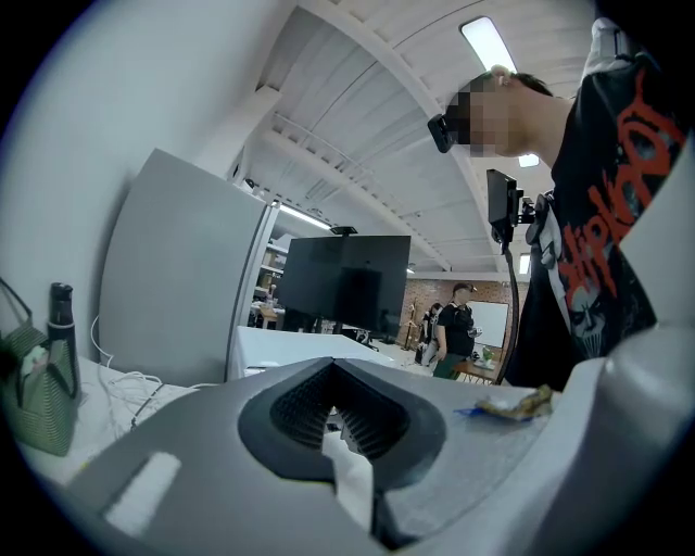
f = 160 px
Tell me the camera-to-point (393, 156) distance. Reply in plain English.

Approximately 4.9 ft.

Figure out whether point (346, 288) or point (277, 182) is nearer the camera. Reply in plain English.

Should be point (346, 288).

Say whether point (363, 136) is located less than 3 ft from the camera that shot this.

no

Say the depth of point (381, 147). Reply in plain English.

Roughly 5.3 ft.

